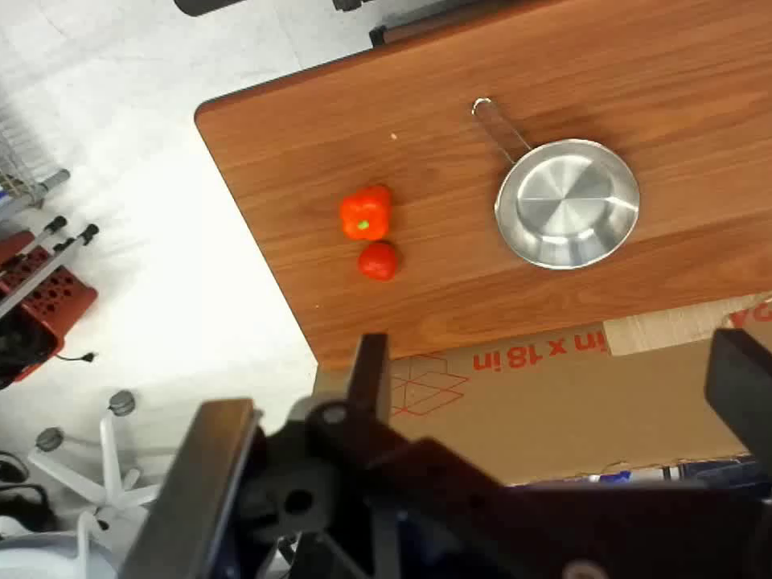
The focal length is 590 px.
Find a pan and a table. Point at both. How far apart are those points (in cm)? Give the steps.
Pan: pixel (567, 203), depth ≈ 58.6 cm
Table: pixel (720, 121), depth ≈ 53.8 cm
Offset in the image plane ≈ 14.6 cm
Depth offset = 58.6 − 53.8 = 4.8 cm
Total distance = √(offset in the image plane² + depth offset²) = √(14.6² + 4.8²) = 15.4 cm
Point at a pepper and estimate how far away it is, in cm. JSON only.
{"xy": [355, 213], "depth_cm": 55.1}
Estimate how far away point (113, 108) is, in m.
1.32
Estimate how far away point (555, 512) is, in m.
0.08
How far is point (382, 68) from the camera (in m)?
0.54
